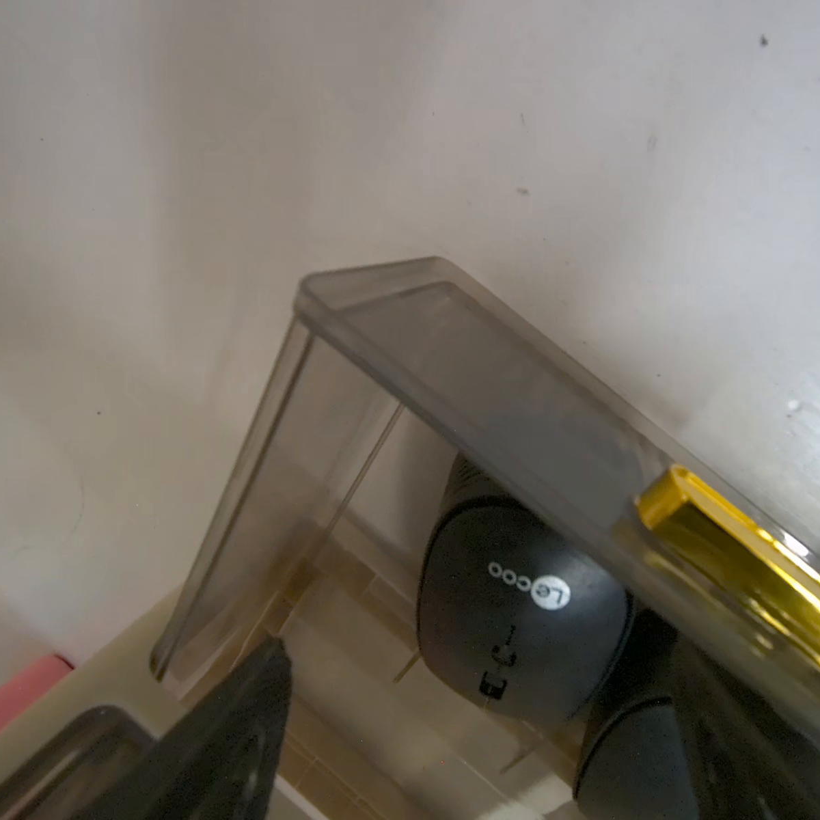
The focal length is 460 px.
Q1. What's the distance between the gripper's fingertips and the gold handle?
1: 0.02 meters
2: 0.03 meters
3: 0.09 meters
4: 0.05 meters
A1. 4

